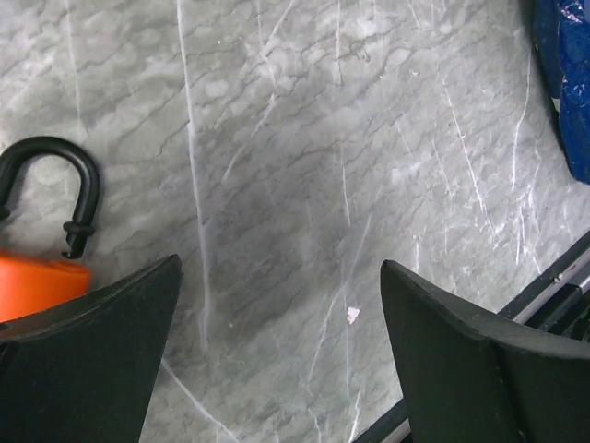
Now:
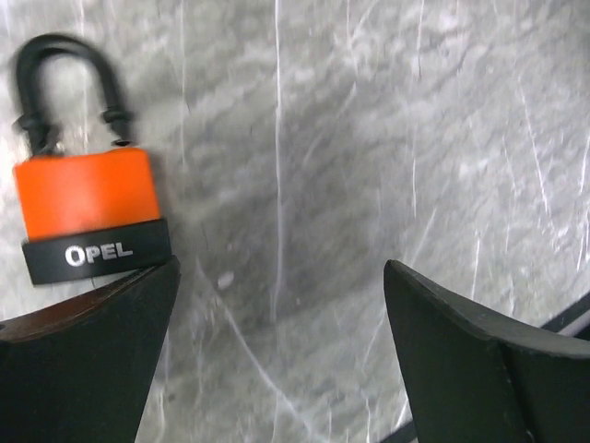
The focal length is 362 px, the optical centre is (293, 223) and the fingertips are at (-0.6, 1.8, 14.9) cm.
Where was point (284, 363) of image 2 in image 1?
[221, 391]
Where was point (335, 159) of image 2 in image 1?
[258, 173]
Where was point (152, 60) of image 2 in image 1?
[38, 80]
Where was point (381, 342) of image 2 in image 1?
[325, 358]
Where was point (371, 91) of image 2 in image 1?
[291, 101]
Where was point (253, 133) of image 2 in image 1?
[164, 152]
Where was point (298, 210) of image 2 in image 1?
[222, 230]
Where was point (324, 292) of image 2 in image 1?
[258, 312]
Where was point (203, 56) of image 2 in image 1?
[99, 73]
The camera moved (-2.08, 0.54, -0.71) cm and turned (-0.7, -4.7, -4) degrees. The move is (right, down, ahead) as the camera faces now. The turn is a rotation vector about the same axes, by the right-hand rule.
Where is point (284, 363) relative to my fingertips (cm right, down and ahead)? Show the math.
In image 1: (221, 391)
Lens distortion: small
With the camera's turn undone = (221, 391) rotated by (0.7, 4.7, 4) degrees = (241, 379)
Shift in x = 241 − 284 = -43 px
Pixels from centre = 241 − 293 = -52 px
Depth = (focal length × move right − pixels from centre × move ahead) / shift = (362 × (-2.08) − (-52) × (-0.71)) / (-43) = (-752.96 − 36.92) / (-43) = -789.88 / (-43) = 18.4 cm
Right of the camera = (x − centre x) × depth / focal length = (284 − 293) × 18.4 / 362 = -0.5 cm
Down from the camera = (y − centre y) × depth / focal length = (363 − 223) × 18.4 / 362 = 7.1 cm
From the fingertips = (right, down, depth) − fingertips = (-0.5, 7.1, 18.4) − (-0.6, 1.8, 14.9) = (0.1, 5.3, 3.5) cm
Would closing now pinch that exact spot? no
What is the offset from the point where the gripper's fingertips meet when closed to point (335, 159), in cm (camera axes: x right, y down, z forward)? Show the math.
In image 1: (258, 173)
Lens distortion: small
With the camera's turn undone = (258, 173) rotated by (0.7, 4.7, 4) degrees = (291, 167)
Shift in x = 291 − 335 = -44 px
Pixels from centre = 291 − 293 = -2 px
Depth = (focal length × move right − pixels from centre × move ahead) / shift = (362 × (-2.08) − (-2) × (-0.71)) / (-44) = (-752.96 − 1.42) / (-44) = -754.38 / (-44) = 17.1 cm
Right of the camera = (x − centre x) × depth / focal length = (335 − 293) × 17.1 / 362 = 2.0 cm
Down from the camera = (y − centre y) × depth / focal length = (159 − 223) × 17.1 / 362 = -3.0 cm
From the fingertips = (right, down, depth) − fingertips = (2.0, -3.0, 17.1) − (-0.6, 1.8, 14.9) = (2.6, -4.8, 2.2) cm
Would closing now pinch that exact spot? no
